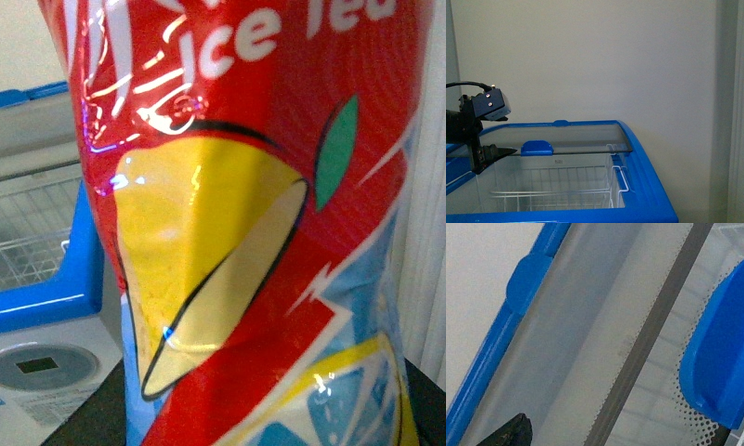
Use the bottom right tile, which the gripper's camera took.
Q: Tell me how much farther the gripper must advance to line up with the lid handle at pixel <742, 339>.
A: Still 7.3 centimetres.
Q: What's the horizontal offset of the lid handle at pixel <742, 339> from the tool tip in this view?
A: Probably 3.6 centimetres to the right.
